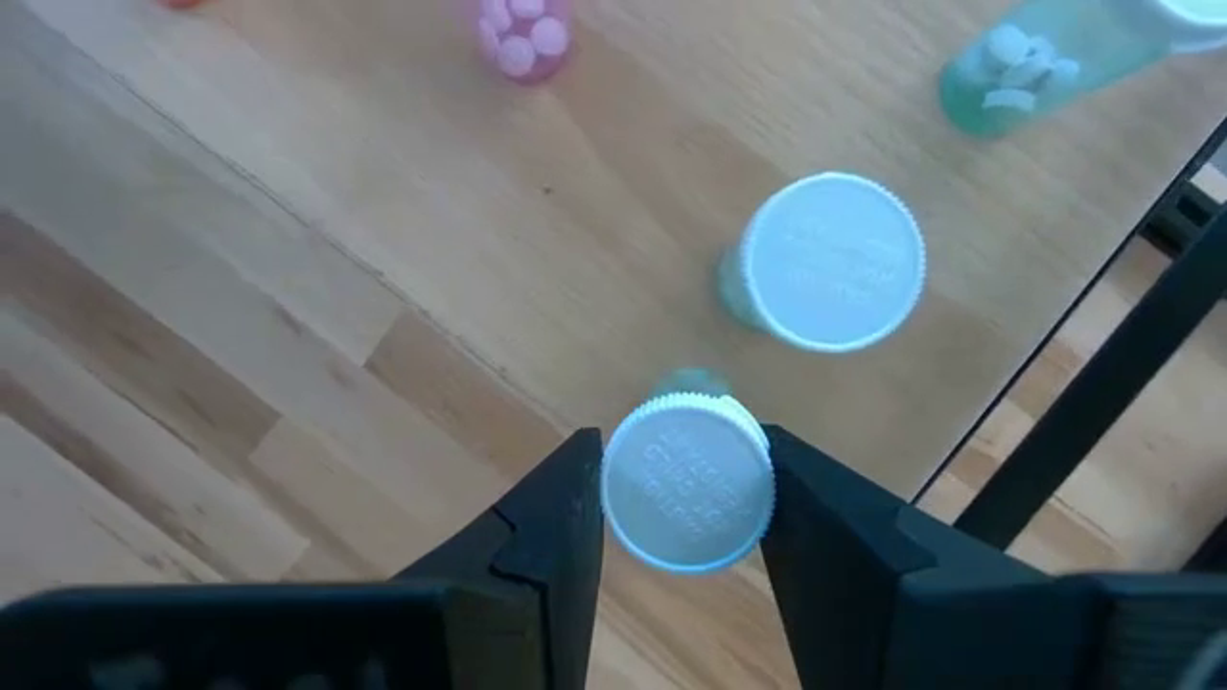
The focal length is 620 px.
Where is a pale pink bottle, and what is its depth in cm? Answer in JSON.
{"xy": [522, 27], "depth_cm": 15.0}
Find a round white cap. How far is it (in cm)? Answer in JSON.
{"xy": [687, 480], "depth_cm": 9.2}
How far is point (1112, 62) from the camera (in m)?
0.104
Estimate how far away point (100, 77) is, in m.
0.303
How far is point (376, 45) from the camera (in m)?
0.152
